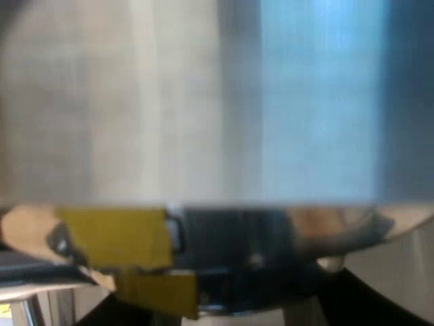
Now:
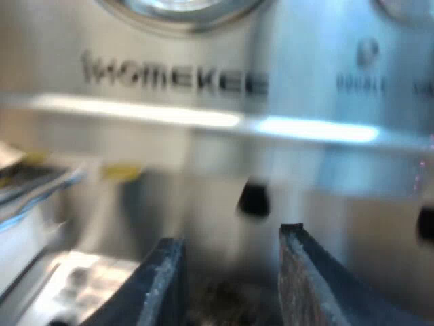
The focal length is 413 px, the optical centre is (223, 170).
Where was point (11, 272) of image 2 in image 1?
out of view
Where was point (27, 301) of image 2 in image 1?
out of view
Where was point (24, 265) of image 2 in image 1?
out of view
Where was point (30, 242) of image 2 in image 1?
out of view
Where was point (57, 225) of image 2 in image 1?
out of view
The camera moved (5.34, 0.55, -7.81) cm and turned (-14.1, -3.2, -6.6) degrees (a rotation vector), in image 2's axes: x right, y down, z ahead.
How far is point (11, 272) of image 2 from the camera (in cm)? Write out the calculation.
Same point in image 1: out of view, so can't triangulate
Depth ≈ 30.1 cm
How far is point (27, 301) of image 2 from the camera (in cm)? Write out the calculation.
Same point in image 1: out of view, so can't triangulate
Depth ≈ 27.6 cm
